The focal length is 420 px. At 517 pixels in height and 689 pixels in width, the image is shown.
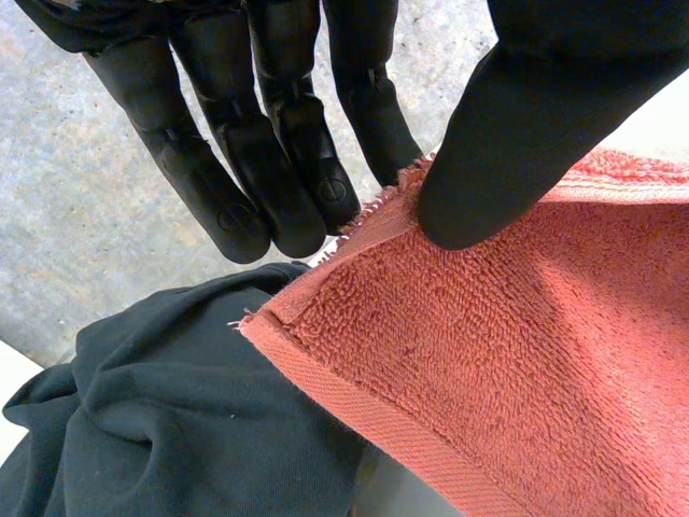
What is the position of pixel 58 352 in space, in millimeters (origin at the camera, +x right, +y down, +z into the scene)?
(-390, 123, 569)

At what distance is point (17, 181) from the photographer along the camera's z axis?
49.3 centimetres

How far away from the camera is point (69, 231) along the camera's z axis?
1.724 feet

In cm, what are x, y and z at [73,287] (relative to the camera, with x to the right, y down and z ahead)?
(-35.4, 3.2, 54.5)

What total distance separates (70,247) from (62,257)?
17 mm

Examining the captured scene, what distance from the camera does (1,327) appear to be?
53.3cm

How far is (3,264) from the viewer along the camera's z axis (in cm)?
51.3

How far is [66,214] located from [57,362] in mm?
207

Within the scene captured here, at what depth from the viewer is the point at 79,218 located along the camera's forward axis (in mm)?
526

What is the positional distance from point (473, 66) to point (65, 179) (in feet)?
1.956

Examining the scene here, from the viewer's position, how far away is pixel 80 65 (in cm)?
49.0

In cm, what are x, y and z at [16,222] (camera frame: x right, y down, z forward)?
(-39.6, -4.8, 50.4)

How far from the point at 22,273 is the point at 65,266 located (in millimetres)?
48

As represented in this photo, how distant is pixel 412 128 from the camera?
2.146ft

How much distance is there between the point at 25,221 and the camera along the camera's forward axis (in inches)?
19.95

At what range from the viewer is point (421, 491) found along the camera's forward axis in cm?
25.4
